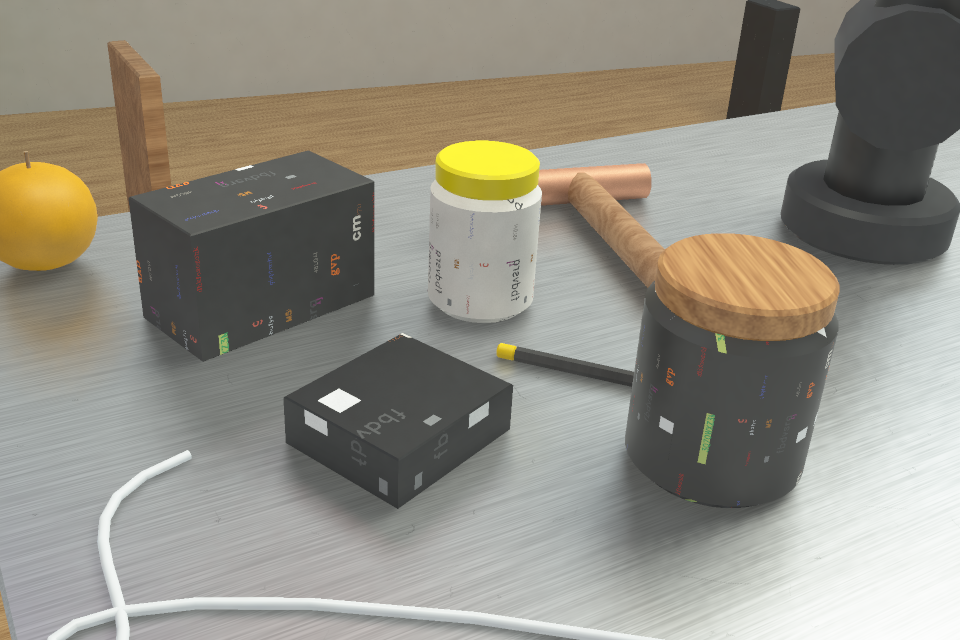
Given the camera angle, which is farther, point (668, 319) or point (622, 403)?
point (622, 403)

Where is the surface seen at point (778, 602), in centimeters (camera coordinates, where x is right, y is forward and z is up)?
(12.3, 42.8, -11.6)

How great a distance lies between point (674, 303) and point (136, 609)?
0.251 meters

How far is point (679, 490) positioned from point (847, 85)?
339mm

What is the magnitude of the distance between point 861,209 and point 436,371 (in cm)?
35.6

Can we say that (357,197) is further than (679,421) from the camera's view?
Yes

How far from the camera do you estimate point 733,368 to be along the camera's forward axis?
436 millimetres

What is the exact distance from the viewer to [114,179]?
2.623 m

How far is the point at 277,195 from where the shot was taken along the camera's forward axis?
577mm

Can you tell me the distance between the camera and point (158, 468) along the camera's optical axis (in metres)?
0.478

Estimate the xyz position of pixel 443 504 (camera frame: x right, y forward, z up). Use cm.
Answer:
(-1.7, 47.2, -8.4)

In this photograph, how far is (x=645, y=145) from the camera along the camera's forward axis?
0.906 meters

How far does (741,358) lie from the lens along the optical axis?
0.433 m

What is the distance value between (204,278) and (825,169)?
47.2 centimetres

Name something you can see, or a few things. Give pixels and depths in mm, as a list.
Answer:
- jar (483, 230): 582 mm
- pencil (565, 364): 570 mm

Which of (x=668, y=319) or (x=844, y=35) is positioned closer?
(x=668, y=319)

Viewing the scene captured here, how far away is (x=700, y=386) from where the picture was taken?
446 mm

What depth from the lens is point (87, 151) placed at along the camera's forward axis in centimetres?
278.1
